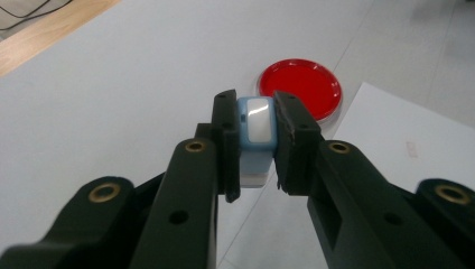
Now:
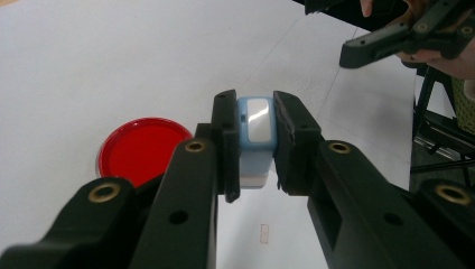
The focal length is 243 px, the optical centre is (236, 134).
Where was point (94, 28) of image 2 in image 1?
out of view
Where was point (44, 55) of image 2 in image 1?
[181, 23]
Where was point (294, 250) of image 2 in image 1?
[445, 163]
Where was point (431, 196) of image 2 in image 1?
on the gripper
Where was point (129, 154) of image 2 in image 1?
[281, 88]
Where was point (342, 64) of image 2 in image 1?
moved
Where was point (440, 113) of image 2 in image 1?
out of view
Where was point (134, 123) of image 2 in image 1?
[278, 65]
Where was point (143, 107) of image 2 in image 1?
[273, 55]
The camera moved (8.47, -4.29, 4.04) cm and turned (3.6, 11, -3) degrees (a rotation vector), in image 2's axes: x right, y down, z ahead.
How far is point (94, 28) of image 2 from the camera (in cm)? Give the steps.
In image 1: out of view, so can't triangulate
Depth by eye ≈ 30.3 cm
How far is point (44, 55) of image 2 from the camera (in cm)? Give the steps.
In image 1: (181, 23)
Lens distortion: small
Corrected for the turn = (181, 23) rotated by (-3.6, -11, 3) degrees = (137, 31)
Disparity in x = 137 − 44 = 93 px
Pixels from centre = 137 − 236 = -99 px
Depth = (focal length × move right − pixels from centre × move ahead) / disparity = (243 × 8.47 − (-99) × 4.04) / 93 = (2058.21 − (-399.96)) / 93 = 2458.17 / 93 = 26.4 cm
